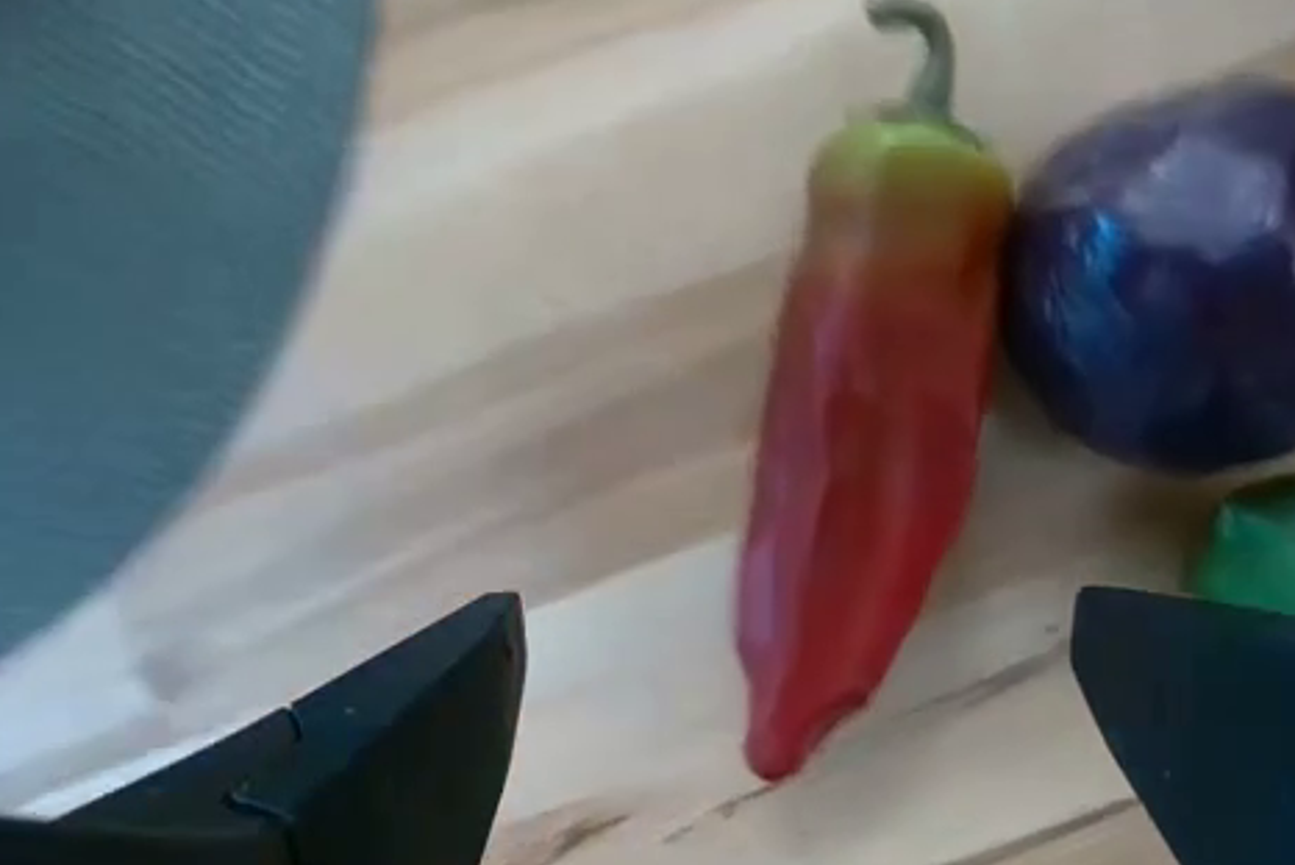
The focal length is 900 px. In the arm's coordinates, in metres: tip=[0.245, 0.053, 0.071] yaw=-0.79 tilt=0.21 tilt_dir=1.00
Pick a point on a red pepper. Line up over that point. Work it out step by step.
Red pepper: at (857, 446)
Where the gripper would land: (792, 525)
Error right in the picture: about 0.011 m
Error up in the picture: about 0.016 m
Picture right, in the arm's axes = (cos(yaw), sin(yaw)) = (cos(-0.79), sin(-0.79)) = (0.704, -0.710)
Picture up, in the arm's axes = (-sin(yaw), cos(yaw)) = (0.710, 0.704)
Move = error right * picture right + error up * picture up = 0.011 * (0.704, -0.710) + 0.016 * (0.710, 0.704) = (0.019, 0.003) m
Goal = tip + move = (0.245, 0.053) + (0.019, 0.003) = (0.264, 0.056) m
Length of the move = sqrt(0.019^2 + 0.003^2) = 0.019 m
Lined up before the move (within 0.02 m)? 0.019 < 0.02, so yes
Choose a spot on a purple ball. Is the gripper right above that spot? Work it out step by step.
Purple ball: at (1213, 271)
Where the gripper would land: (792, 525)
Error right in the picture: about 0.061 m
Error up in the picture: about 0.045 m
Picture right, in the arm's axes = (cos(yaw), sin(yaw)) = (cos(-0.79), sin(-0.79)) = (0.704, -0.710)
Picture up, in the arm's axes = (-sin(yaw), cos(yaw)) = (0.710, 0.704)
Move = error right * picture right + error up * picture up = 0.061 * (0.704, -0.710) + 0.045 * (0.710, 0.704) = (0.075, -0.012) m
Goal = tip + move = (0.245, 0.053) + (0.075, -0.012) = (0.320, 0.041) m
Length of the move = sqrt(0.075^2 + (-0.012)^2) = 0.076 m
Lined up (within 0.02 m)? 0.076 >= 0.02, so no
